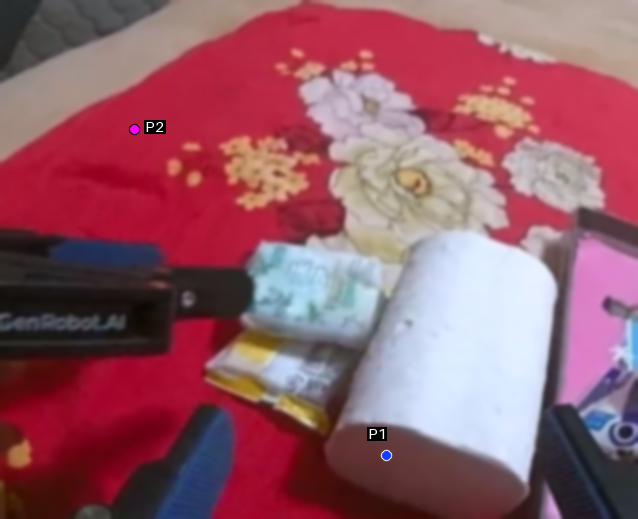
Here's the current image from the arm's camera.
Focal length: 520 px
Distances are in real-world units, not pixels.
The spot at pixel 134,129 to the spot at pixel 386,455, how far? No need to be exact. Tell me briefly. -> My estimate is 381 mm.
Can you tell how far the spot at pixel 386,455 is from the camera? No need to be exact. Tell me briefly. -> It's 202 mm away.
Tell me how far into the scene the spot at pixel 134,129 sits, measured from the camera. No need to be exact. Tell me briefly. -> That's 454 mm.
